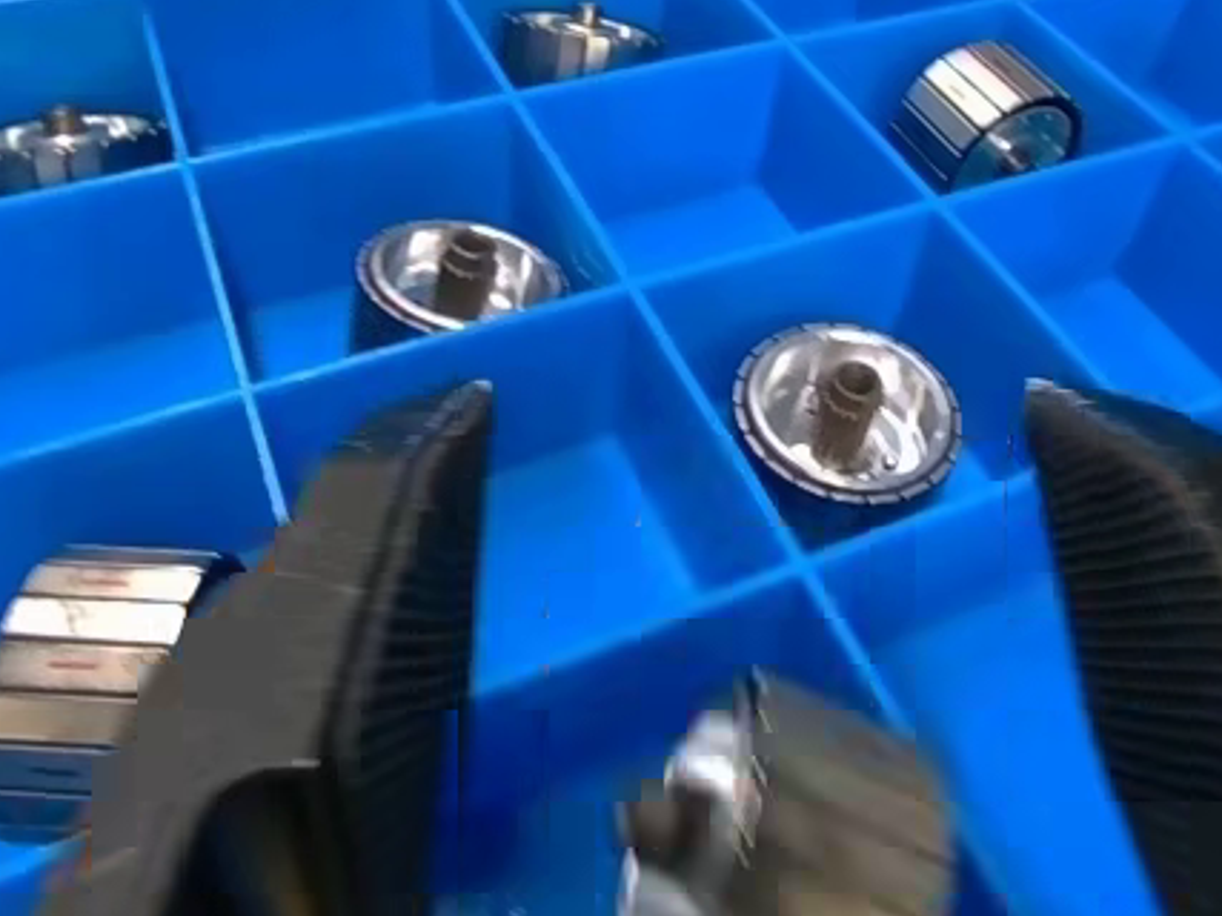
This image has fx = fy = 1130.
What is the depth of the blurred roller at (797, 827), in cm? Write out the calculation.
Physical span ≈ 2.8 cm
Edges: (625, 827), (948, 827)
Apparent span = 948 - 625 = 323 px
Depth = focal length × physical span / apparent span = 1130 × 2.8 / 323 = 9.8 cm
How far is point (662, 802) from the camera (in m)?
0.099
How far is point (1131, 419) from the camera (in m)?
0.091
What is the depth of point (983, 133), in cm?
20.4
